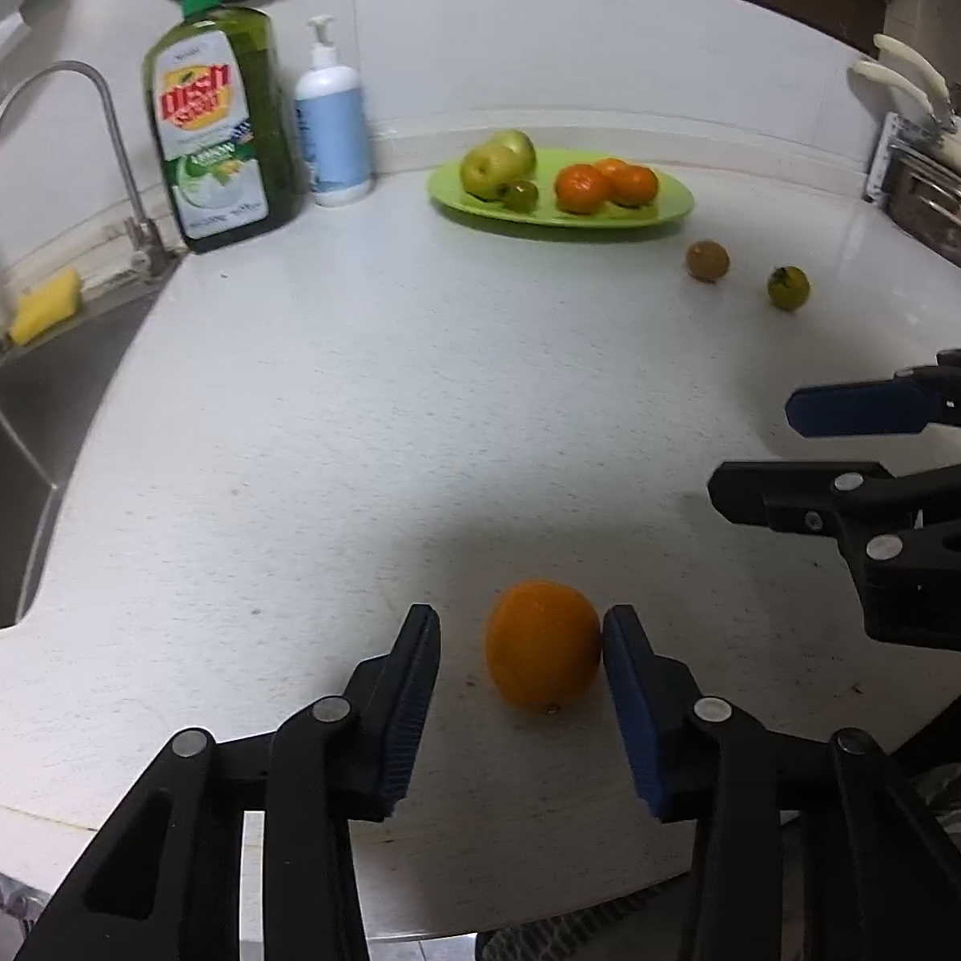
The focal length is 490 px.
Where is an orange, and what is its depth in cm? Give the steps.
Location: (541, 629)
Endpoints: (533, 709), (551, 581)
Apparent size = √((551 - 533)² + (709 - 581)²) = 129 px
True size ≈ 3.2 cm
Distance from the camera = focal length × true size / apparent size = 490 × 3.2 / 129 = 12.2 cm
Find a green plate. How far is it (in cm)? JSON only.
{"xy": [675, 199], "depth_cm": 33.9}
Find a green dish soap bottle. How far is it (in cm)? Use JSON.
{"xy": [212, 123], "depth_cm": 24.1}
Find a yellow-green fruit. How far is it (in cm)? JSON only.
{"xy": [786, 287], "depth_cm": 25.3}
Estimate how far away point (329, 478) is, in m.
0.182
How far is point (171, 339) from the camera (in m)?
0.249
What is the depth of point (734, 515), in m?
0.132
